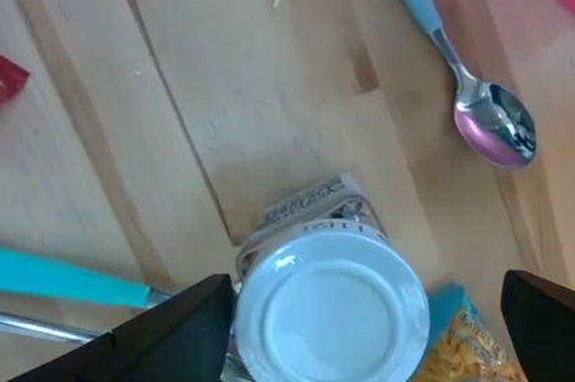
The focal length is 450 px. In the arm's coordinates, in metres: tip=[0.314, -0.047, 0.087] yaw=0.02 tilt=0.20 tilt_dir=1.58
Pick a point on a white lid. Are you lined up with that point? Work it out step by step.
White lid: pixel (330, 319)
Spot straight below the gripper: (377, 297)
Offset right in the picture: about -0.011 m
Offset up in the picture: about -0.003 m
Picture right, in the arm's axes = (cos(yaw), sin(yaw)) = (cos(0.02), sin(0.02)) = (1.000, 0.020)
Picture up, in the arm's axes = (-sin(yaw), cos(yaw)) = (-0.020, 1.000)
Move = offset right * picture right + offset up * picture up = -0.011 * (1.000, 0.020) + (-0.003) * (-0.020, 1.000) = (-0.011, -0.003) m
Goal = tip + move = (0.314, -0.047) + (-0.011, -0.003) = (0.303, -0.050) m
Distance to move = sqrt((-0.011)^2 + (-0.003)^2) = 0.011 m
Lined up (within 0.02 m)? 0.011 < 0.02, so yes
